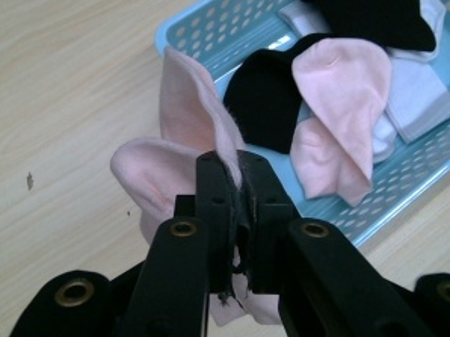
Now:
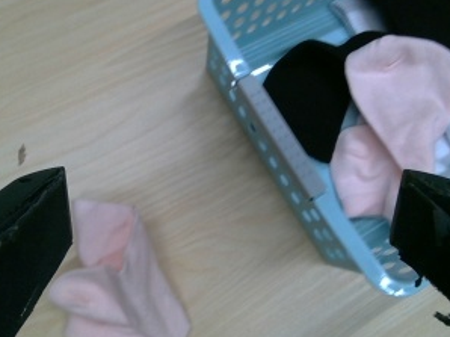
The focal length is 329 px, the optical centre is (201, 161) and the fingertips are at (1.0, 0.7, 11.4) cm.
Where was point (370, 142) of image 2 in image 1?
[321, 132]
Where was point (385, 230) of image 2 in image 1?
[341, 205]
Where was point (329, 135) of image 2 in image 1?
[287, 129]
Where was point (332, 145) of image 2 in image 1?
[290, 138]
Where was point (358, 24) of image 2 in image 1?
[303, 28]
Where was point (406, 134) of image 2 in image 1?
[347, 122]
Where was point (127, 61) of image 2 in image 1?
[107, 88]
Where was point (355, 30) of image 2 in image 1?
[301, 34]
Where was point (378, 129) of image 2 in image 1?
[324, 120]
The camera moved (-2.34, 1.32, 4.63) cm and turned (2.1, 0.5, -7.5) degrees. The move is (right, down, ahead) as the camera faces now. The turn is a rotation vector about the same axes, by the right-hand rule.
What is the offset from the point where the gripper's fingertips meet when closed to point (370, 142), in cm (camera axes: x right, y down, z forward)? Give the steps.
Same point in image 1: (321, 132)
Lens distortion: small
Without the rotation = (321, 132) rotated by (-2.1, -0.5, 7.5) degrees = (320, 160)
Shift in x = 320 - 370 = -50 px
Pixels from centre = 320 - 201 = 119 px
Depth = (focal length * move right - pixels from centre * move ahead) / shift = (329 * (-2.34) - 119 * 4.63) / (-50) = (-769.86 - 550.97) / (-50) = -1320.83 / (-50) = 26.4 cm
Right of the camera = (x - centre x) * depth / focal length = (370 - 201) * 26.4 / 329 = 13.6 cm
Down from the camera = (y - centre y) * depth / focal length = (142 - 161) * 26.4 / 329 = -1.5 cm
From the fingertips = (right, down, depth) - fingertips = (13.6, -1.5, 26.4) - (1.0, 0.7, 11.4) = (12.6, -2.2, 15.0) cm
Between the fingers? no
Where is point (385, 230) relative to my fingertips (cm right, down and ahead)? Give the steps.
Same point in image 1: (341, 205)
Lens distortion: small
Without the rotation = (341, 205) rotated by (-2.1, -0.5, 7.5) degrees = (331, 235)
Shift in x = 331 - 385 = -54 px
Pixels from centre = 331 - 201 = 130 px
Depth = (focal length * move right - pixels from centre * move ahead) / shift = (329 * (-2.34) - 130 * 4.63) / (-54) = (-769.86 - 601.9) / (-54) = -1371.76 / (-54) = 25.4 cm
Right of the camera ≈ 14.4 cm
Down from the camera ≈ 5.3 cm
From the fingertips = (right, down, depth) - fingertips = (14.4, 5.3, 25.4) - (1.0, 0.7, 11.4) = (13.4, 4.6, 14.0) cm
Between the fingers? no
